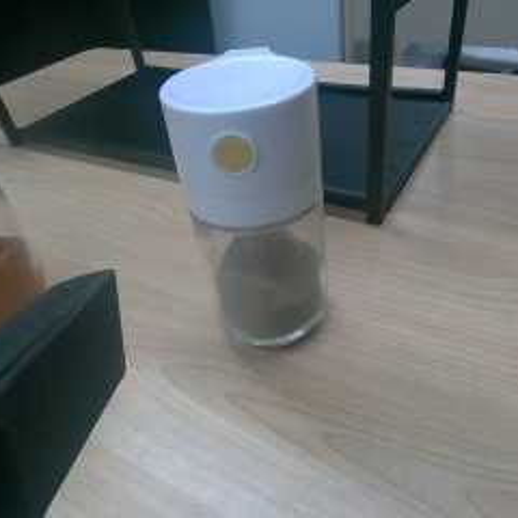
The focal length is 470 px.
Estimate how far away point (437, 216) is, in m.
0.32
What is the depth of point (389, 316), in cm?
25.6
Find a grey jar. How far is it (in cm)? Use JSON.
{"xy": [260, 206], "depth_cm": 18.2}
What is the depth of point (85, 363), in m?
0.08
